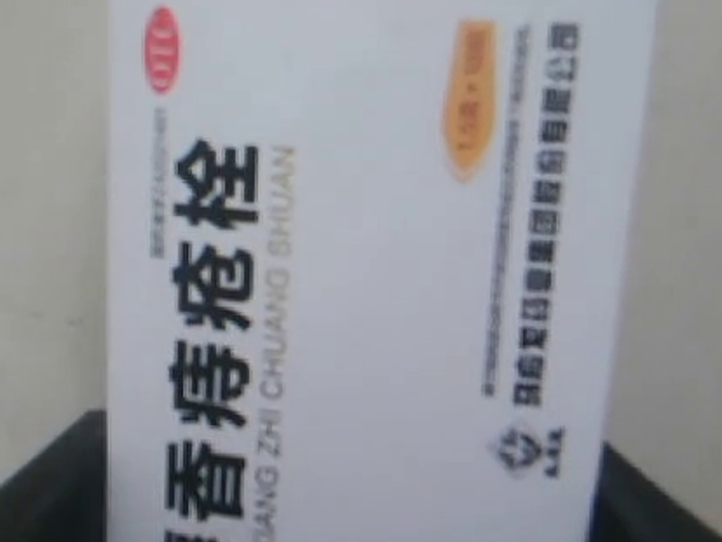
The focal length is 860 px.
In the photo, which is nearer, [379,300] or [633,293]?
[379,300]

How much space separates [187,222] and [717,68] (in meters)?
0.08

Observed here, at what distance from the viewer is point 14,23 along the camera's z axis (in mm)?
131

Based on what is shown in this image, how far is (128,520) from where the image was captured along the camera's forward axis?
0.336ft

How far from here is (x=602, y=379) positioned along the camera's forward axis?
94 millimetres

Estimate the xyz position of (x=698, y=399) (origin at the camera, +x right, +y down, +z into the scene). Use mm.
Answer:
(51, 19, 132)

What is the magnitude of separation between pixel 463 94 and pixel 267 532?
0.06 metres

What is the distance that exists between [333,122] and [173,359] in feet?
0.11

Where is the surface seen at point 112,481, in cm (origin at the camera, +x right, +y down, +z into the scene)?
(-2.9, 2.5, 10.2)

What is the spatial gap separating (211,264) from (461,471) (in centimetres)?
3.6

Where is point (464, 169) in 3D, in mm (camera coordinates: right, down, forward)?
(11, -11, 91)

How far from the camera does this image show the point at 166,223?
96mm

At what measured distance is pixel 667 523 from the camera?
0.09m

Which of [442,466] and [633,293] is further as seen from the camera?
[633,293]

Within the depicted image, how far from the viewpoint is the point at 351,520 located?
100 millimetres

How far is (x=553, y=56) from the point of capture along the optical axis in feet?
0.29

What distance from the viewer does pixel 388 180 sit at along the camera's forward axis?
0.09 meters

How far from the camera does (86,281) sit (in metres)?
0.14

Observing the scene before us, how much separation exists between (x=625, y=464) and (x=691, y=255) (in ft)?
0.13

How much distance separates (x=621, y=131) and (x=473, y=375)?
30 mm

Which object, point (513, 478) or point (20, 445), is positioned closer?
point (513, 478)
